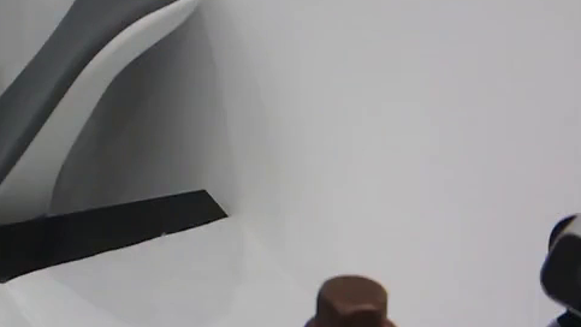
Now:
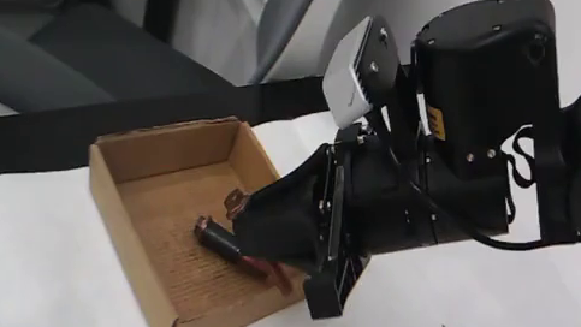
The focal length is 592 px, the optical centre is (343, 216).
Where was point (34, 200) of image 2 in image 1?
out of view
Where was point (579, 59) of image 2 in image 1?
[344, 195]
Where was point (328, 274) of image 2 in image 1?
moved
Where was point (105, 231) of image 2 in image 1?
out of view
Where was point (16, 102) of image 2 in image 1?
out of view
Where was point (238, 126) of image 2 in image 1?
out of view
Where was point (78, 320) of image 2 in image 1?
out of view
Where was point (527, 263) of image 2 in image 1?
out of view
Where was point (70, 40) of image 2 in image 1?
out of view
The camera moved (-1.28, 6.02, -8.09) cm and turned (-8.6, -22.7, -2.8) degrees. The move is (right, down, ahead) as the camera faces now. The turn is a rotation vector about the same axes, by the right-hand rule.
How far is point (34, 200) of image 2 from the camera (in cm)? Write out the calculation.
Match in image 1: out of view, so can't triangulate
Depth by eye ≈ 44.0 cm
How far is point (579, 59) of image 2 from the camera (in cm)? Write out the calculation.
Match in image 1: (344, 195)
Lens distortion: small
Corrected for the turn = (344, 195) rotated by (8.6, 22.7, 2.8) degrees = (598, 104)
Disparity in y = 104 - 59 = 45 px
Pixels from centre = 104 - 216 = -112 px
Depth = (focal length × move down - pixels from centre × move ahead) / disparity = (592 × 6.02 - (-112) × (-8.09)) / 45 = (3563.84 - 906.08) / 45 = 2657.76 / 45 = 59.1 cm
